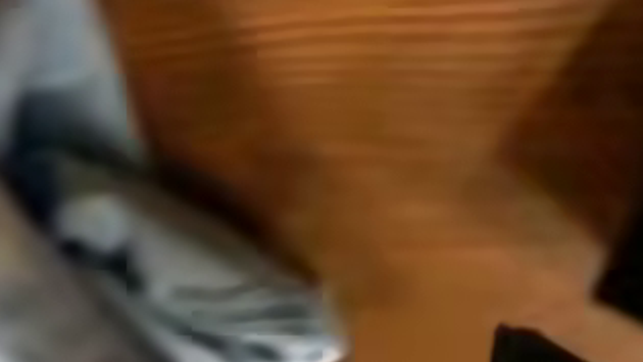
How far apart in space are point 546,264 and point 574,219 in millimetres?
13

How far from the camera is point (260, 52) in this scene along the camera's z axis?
0.14 m

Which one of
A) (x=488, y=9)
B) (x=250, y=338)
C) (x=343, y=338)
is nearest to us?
(x=488, y=9)

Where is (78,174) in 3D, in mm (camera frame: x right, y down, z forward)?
(-53, -1, 140)

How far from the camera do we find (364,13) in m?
0.13

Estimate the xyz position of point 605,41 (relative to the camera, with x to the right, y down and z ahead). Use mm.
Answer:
(55, -27, 134)

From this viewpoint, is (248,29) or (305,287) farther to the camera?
(305,287)

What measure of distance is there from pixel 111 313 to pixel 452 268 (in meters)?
0.08

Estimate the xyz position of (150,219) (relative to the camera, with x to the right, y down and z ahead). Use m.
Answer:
(-0.037, 0.008, 0.140)

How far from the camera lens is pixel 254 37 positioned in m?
0.14

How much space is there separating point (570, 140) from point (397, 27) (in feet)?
0.14

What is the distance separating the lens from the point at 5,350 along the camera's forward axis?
4.54 inches

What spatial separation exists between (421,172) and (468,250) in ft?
0.08

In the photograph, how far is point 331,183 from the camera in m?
0.16

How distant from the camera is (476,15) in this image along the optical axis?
0.436 feet

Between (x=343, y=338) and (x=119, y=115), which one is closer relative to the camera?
(x=119, y=115)

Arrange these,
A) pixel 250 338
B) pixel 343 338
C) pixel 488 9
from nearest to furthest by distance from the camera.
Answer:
pixel 488 9 < pixel 250 338 < pixel 343 338

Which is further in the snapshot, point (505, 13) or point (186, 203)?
point (186, 203)

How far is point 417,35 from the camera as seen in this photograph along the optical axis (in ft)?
0.45

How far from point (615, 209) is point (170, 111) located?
10.1cm

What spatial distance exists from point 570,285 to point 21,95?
0.13 metres

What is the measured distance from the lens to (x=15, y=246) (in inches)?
4.53

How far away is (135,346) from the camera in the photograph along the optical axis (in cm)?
13.9
